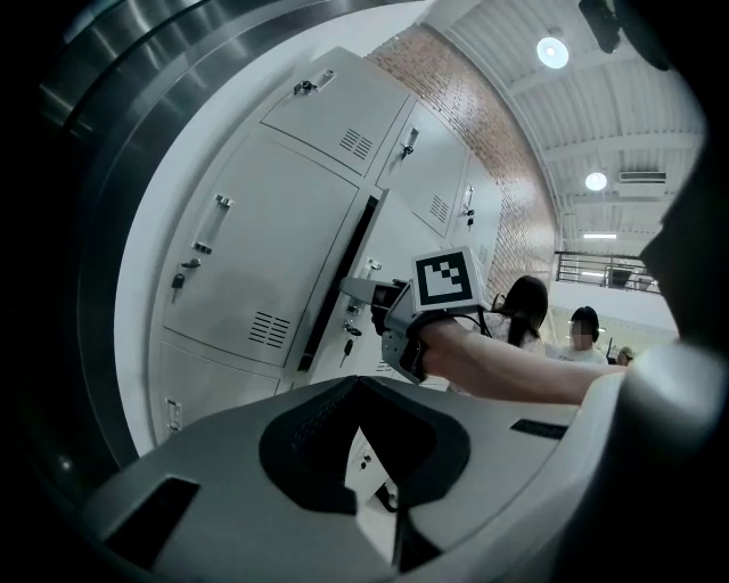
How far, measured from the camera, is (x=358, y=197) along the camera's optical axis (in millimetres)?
347

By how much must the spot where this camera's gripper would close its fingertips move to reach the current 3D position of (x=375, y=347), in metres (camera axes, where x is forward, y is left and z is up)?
(0.284, -0.024, -0.088)

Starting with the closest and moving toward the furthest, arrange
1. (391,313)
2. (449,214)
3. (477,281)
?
(477,281), (391,313), (449,214)

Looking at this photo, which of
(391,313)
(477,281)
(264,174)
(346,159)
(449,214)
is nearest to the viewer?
(477,281)

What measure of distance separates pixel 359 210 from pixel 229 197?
25.8 centimetres

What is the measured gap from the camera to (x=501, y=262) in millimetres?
1481

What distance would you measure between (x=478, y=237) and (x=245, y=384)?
82.6 cm

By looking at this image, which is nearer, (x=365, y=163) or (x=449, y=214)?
(x=365, y=163)

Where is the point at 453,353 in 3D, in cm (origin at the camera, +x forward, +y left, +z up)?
(16.3, -9.8, -6.9)

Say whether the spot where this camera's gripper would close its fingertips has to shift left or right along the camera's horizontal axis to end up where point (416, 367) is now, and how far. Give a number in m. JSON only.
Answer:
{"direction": "right", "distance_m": 0.055}

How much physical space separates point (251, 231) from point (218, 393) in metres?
0.341

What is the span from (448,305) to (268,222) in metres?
0.316

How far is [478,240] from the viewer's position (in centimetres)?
55.7

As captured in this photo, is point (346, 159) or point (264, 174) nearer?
point (264, 174)

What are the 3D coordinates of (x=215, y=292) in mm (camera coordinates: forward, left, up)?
(255, 263, -6)

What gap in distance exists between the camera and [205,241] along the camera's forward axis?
237 millimetres

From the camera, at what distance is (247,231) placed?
10.55 inches

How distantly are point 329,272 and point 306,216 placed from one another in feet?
0.390

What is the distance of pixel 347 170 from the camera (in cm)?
33.0

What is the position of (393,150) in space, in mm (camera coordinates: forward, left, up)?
(368, -81, 355)

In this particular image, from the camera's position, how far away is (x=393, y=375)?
43.9 centimetres

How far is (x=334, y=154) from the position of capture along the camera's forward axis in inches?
12.29

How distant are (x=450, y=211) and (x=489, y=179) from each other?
377mm

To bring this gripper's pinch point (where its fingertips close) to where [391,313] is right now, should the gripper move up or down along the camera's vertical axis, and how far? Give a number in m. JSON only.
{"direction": "up", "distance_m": 0.026}

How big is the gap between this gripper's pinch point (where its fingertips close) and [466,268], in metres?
0.128

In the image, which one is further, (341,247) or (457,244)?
(457,244)

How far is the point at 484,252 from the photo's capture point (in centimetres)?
58.1
